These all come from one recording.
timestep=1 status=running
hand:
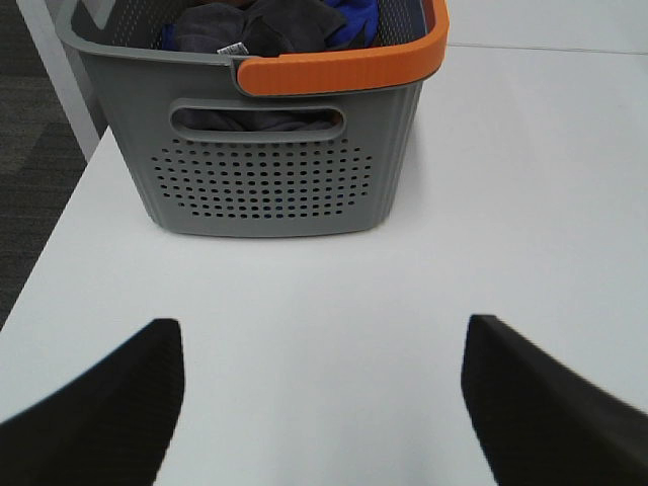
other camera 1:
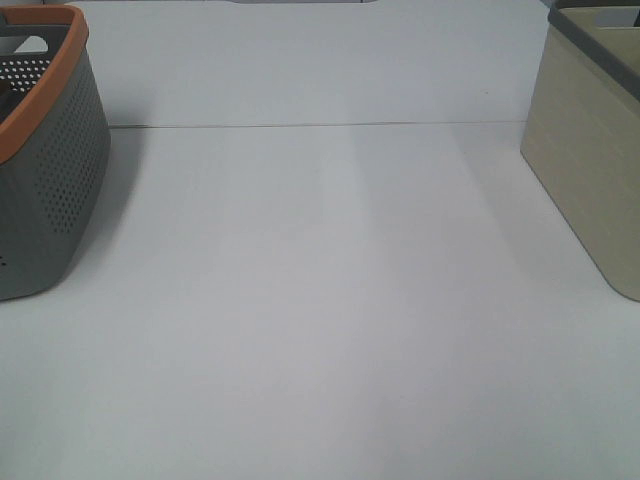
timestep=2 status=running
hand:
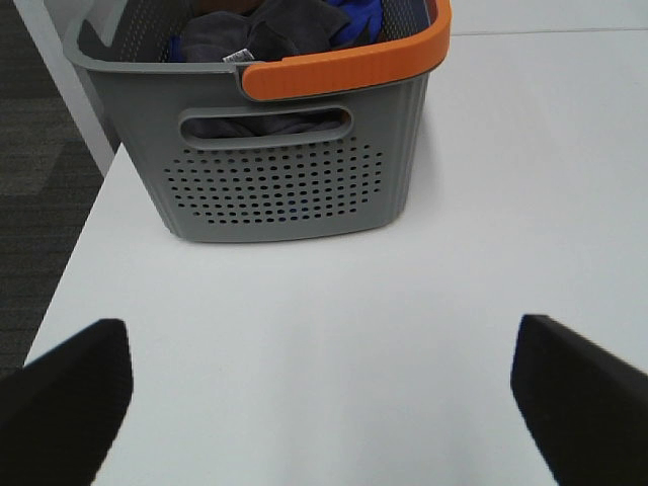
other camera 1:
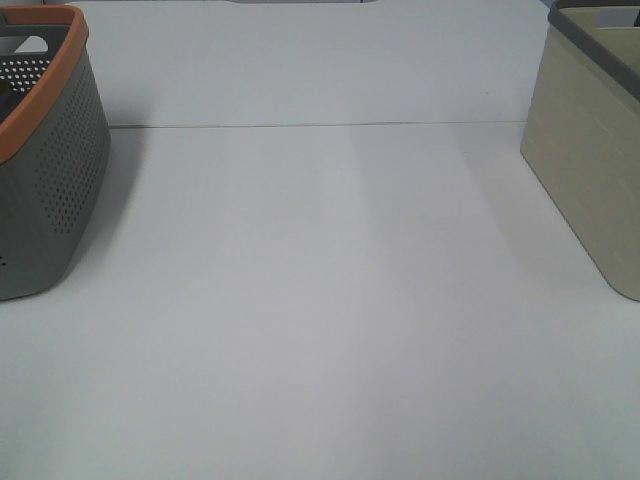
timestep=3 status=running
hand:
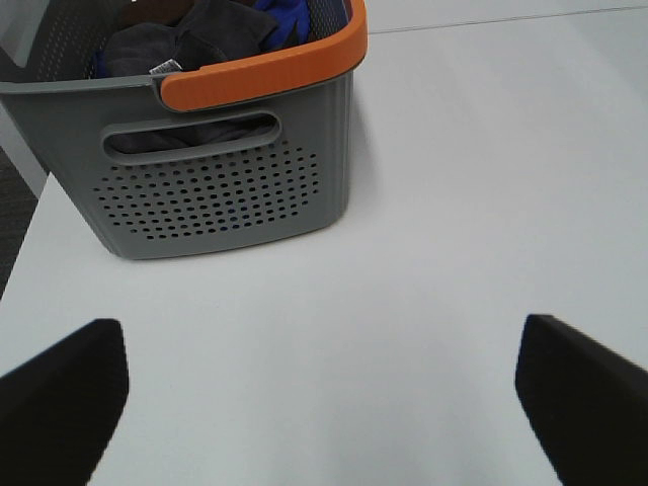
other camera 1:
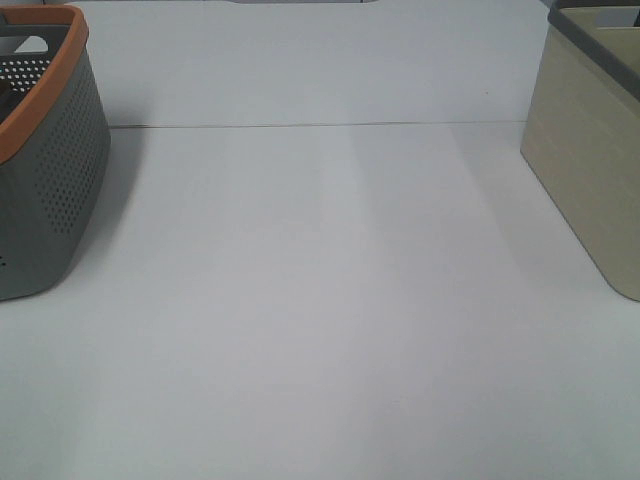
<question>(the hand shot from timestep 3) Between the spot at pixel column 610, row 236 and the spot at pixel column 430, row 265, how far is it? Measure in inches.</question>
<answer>6.4 inches</answer>
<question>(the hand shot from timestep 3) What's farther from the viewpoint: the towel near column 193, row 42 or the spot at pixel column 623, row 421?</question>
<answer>the towel near column 193, row 42</answer>
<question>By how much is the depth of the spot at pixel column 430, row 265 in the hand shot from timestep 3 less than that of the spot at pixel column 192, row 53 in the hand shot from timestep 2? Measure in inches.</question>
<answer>2.8 inches</answer>
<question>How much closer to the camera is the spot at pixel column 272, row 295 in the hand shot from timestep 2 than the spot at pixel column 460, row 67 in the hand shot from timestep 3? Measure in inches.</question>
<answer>8.3 inches</answer>
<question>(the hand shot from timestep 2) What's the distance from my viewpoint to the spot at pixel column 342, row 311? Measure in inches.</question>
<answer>16.1 inches</answer>
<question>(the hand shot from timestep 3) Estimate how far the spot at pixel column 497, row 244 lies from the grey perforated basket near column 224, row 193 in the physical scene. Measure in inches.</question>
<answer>9.5 inches</answer>
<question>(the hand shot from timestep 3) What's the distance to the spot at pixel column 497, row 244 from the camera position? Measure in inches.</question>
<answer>17.5 inches</answer>
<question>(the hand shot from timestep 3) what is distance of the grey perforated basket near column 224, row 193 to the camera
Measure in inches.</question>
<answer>15.6 inches</answer>
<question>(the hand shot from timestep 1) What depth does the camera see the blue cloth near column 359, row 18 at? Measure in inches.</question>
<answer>22.4 inches</answer>
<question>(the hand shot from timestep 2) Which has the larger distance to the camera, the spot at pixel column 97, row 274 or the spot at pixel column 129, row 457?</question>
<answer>the spot at pixel column 97, row 274</answer>
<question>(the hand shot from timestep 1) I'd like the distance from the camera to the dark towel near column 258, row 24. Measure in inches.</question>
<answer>19.5 inches</answer>
